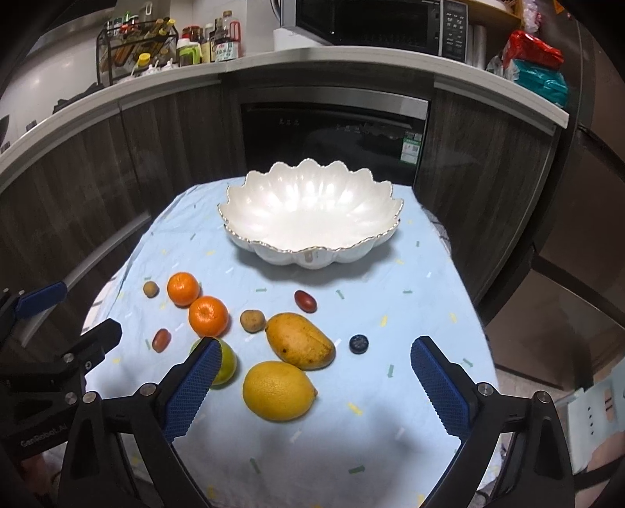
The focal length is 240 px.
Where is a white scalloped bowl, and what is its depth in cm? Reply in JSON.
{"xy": [308, 218], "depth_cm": 41.4}
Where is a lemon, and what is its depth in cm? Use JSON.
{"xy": [278, 390], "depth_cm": 17.2}
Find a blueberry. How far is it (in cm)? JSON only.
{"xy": [359, 344], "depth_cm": 24.1}
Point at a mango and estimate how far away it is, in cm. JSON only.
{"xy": [299, 341], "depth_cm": 22.2}
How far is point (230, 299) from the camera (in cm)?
29.6
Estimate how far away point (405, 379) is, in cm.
21.9
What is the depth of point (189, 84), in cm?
47.1
